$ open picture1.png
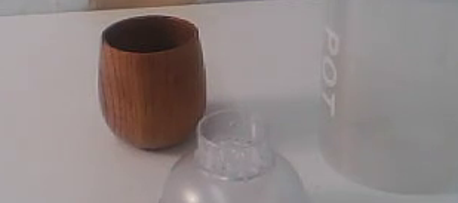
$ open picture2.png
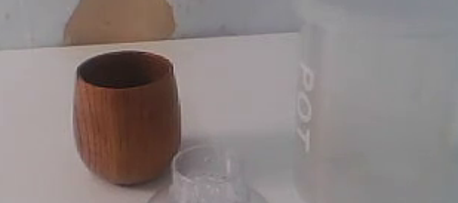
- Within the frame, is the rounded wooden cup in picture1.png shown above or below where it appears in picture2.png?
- above
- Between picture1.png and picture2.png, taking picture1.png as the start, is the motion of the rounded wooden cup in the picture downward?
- yes
